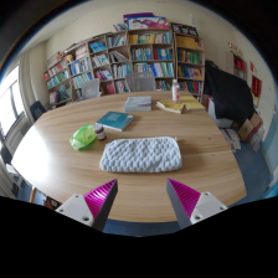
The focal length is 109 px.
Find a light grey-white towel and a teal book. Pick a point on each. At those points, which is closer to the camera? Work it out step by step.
Light grey-white towel: at (141, 154), depth ≈ 46.5 cm
Teal book: at (116, 120), depth ≈ 71.6 cm
Compare the depths: 46.5 < 71.6
Answer: light grey-white towel
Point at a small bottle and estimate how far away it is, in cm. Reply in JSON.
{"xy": [175, 91], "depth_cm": 77.2}
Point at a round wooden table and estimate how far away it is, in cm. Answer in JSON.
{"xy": [75, 168], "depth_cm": 48.1}
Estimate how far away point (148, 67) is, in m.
1.701
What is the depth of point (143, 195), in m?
0.365
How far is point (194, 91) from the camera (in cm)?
188.9
